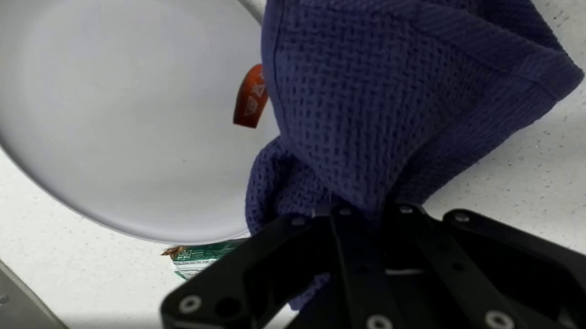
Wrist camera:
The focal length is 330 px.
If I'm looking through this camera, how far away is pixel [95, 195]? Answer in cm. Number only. 32.8
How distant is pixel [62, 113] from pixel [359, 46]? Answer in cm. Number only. 26.4
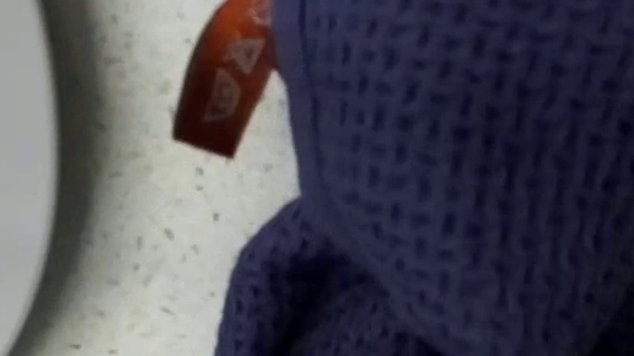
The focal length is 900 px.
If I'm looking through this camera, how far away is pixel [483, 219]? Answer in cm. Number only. 13.0
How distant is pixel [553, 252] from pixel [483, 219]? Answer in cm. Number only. 1.1
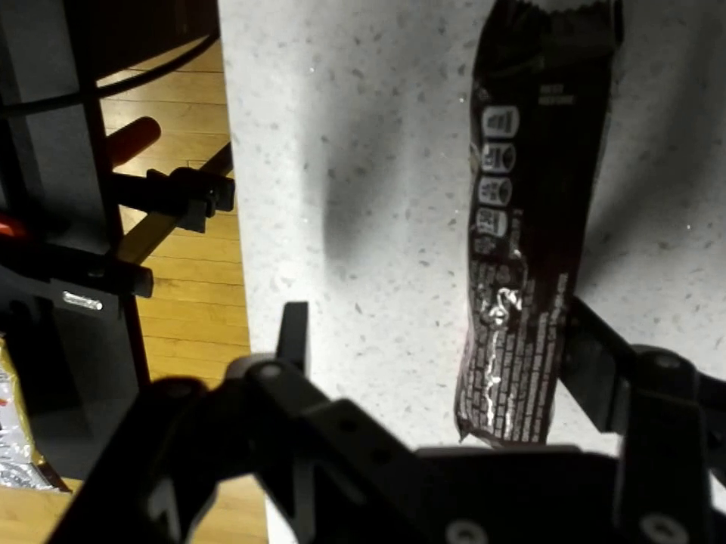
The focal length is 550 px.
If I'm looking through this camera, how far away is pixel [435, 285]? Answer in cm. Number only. 18.3
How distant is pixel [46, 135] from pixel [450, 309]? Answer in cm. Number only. 20.9
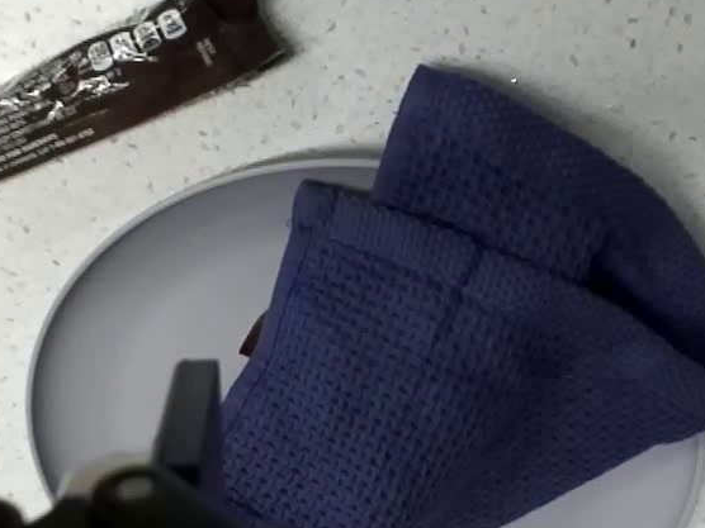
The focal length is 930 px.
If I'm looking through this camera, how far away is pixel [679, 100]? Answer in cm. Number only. 30.3
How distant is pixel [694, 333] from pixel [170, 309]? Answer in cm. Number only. 18.5
